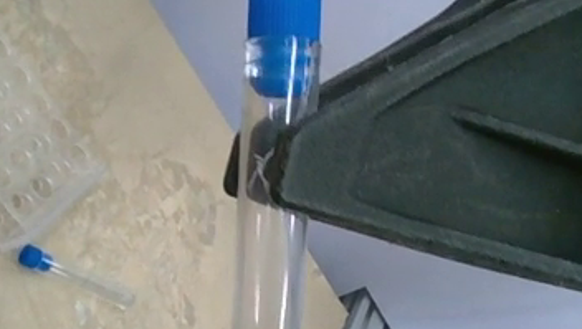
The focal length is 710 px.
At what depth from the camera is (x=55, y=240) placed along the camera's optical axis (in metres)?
0.431

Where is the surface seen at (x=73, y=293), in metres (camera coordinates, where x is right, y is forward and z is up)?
(-0.135, 0.428, -0.080)

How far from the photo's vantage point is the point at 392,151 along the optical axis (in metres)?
0.123

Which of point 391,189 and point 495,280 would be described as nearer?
point 391,189

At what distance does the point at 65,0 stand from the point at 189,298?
23.1cm

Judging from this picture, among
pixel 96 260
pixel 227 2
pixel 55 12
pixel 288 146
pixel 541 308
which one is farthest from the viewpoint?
pixel 541 308

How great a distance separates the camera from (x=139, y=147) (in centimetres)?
52.4

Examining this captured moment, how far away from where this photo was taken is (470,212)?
0.430 ft

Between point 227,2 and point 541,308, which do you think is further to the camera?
point 541,308

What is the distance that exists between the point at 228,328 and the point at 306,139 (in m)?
0.442

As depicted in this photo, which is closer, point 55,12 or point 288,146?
point 288,146

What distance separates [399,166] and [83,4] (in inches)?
17.92

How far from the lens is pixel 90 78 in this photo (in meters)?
0.506

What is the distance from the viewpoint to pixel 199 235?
1.786 feet

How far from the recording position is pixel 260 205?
118mm

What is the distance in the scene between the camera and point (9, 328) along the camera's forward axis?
0.384 metres

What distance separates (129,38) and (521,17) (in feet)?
1.526

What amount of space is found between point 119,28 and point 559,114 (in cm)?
46.1

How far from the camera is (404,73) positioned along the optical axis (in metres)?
0.123

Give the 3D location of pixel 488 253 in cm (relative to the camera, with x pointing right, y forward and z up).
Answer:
(3.5, 12.7, -1.6)

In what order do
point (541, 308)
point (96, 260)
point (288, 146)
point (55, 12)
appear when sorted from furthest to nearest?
point (541, 308), point (55, 12), point (96, 260), point (288, 146)

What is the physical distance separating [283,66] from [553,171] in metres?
0.057

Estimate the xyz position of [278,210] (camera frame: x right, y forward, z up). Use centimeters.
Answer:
(-0.2, 11.8, -0.8)
